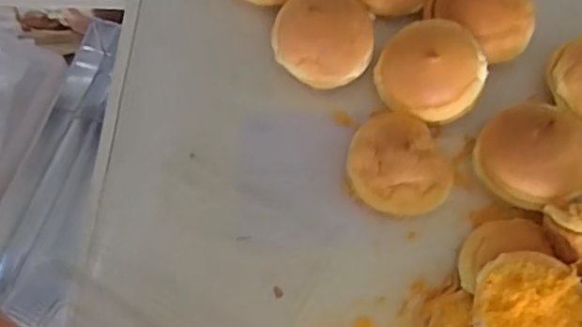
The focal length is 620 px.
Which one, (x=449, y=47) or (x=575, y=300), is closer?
(x=575, y=300)

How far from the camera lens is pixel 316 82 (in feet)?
1.693

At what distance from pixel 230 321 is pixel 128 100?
20.6cm

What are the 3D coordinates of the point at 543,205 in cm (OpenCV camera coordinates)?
(18.5, 3.1, 45.9)

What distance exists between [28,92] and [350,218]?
3.511 ft

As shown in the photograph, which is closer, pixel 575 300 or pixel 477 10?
pixel 575 300

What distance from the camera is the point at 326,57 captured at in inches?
19.73

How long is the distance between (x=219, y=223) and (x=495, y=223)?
21.3cm

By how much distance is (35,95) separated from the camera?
53.31 inches

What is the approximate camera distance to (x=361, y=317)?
46.2 cm

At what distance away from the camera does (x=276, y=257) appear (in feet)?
1.576

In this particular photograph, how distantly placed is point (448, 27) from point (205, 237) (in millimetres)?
250

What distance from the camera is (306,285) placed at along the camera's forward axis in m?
0.472

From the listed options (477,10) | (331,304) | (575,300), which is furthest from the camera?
(477,10)

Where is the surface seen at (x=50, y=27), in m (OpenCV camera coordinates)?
(-0.586, -0.330, 1.522)

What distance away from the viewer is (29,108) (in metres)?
1.346

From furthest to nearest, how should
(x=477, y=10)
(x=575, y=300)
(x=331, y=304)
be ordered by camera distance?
(x=477, y=10) → (x=331, y=304) → (x=575, y=300)

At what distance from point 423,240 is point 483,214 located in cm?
5.1

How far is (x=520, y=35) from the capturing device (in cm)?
51.4

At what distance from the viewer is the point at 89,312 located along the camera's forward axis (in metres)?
0.450

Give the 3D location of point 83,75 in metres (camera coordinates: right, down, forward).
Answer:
(-0.544, -0.230, 1.634)

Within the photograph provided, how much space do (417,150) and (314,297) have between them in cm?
13.4
